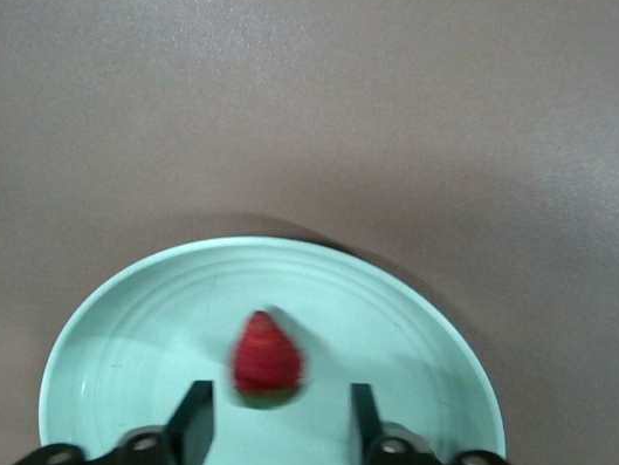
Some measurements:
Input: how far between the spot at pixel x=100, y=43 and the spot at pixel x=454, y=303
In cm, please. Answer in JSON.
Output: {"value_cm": 17.8}
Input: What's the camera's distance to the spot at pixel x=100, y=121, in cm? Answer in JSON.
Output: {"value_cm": 18.6}
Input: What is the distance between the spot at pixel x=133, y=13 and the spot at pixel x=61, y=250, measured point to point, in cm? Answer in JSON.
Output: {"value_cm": 10.5}
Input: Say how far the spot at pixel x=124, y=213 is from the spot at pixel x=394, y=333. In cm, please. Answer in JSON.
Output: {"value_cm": 12.6}
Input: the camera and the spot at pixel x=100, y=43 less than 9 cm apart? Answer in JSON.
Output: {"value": false}
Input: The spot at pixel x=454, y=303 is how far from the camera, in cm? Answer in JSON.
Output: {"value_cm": 19.3}
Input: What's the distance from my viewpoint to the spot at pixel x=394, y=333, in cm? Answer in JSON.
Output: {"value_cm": 19.0}
